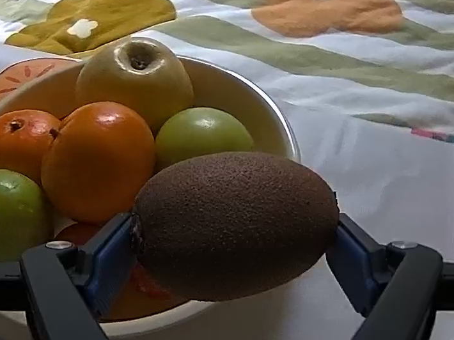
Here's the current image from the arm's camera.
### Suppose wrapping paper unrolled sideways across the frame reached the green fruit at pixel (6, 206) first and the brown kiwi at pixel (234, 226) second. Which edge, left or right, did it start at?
Left

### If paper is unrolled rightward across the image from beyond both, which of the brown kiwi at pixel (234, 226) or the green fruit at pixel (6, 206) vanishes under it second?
The brown kiwi

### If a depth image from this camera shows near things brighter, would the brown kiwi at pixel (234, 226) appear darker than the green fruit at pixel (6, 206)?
No

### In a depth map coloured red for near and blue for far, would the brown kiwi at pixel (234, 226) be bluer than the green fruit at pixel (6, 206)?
No

